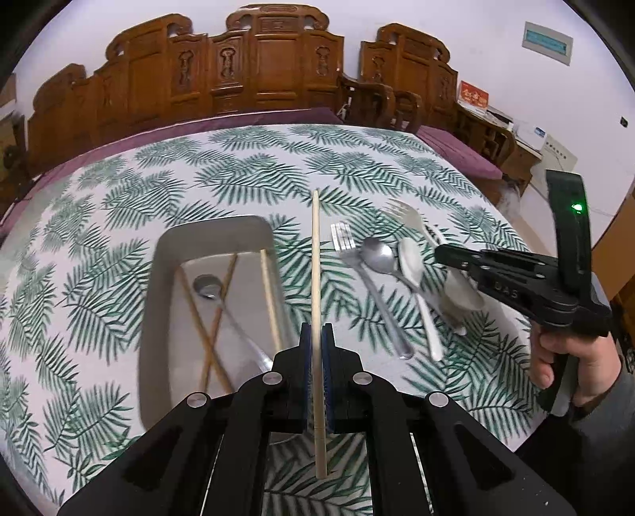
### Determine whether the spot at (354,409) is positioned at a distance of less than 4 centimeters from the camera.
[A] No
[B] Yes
A

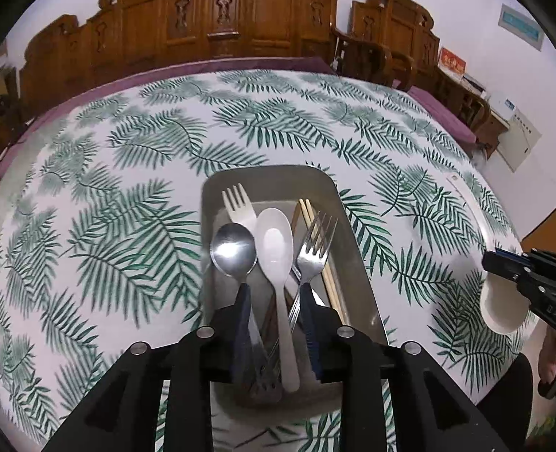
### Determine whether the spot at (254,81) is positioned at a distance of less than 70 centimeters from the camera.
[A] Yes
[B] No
A

